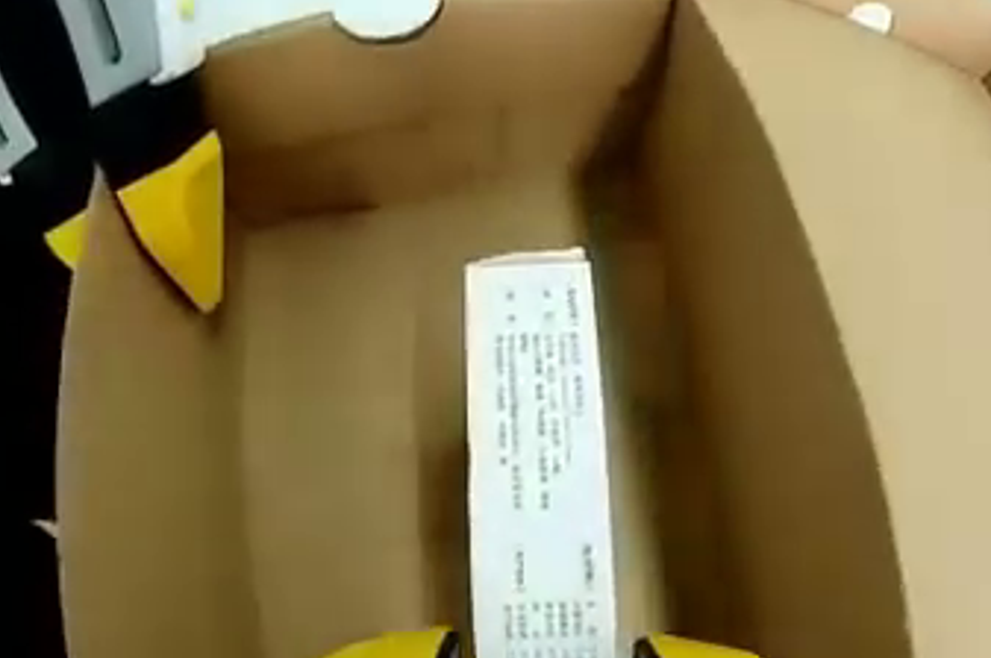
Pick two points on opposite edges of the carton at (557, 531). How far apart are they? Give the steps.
Actual size ≈ 2.8 cm
Endpoints: (470, 536), (611, 529)
Size in pixels = √((611 - 470)² + (536 - 529)²) = 141 px
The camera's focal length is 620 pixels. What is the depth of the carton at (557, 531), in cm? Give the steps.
Distance = focal length · actual size / size in pixels = 620 · 2.8 / 141 = 12.3 cm
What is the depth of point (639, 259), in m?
0.200
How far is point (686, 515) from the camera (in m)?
0.176
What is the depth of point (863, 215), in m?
0.114
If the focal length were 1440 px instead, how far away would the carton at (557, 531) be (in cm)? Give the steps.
Distance = focal length · actual size / size in pixels = 1440 · 2.8 / 141 = 28.6 cm
